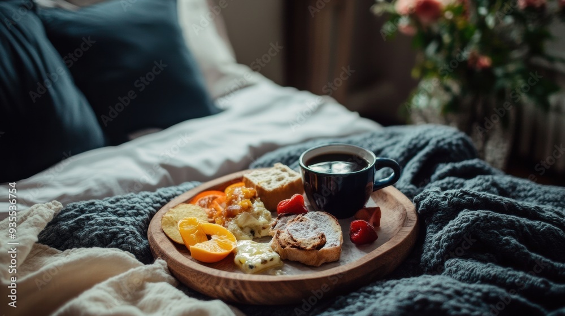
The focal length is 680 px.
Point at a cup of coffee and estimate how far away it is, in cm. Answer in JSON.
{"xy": [343, 178], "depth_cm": 85.3}
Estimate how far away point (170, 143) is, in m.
1.117
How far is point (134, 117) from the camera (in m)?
1.134
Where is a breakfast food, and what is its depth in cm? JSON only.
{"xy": [308, 238], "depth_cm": 80.3}
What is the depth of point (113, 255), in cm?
80.0
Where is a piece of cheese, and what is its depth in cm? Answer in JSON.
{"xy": [255, 257], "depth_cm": 79.5}
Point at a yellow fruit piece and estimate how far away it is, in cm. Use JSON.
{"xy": [214, 244], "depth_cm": 81.2}
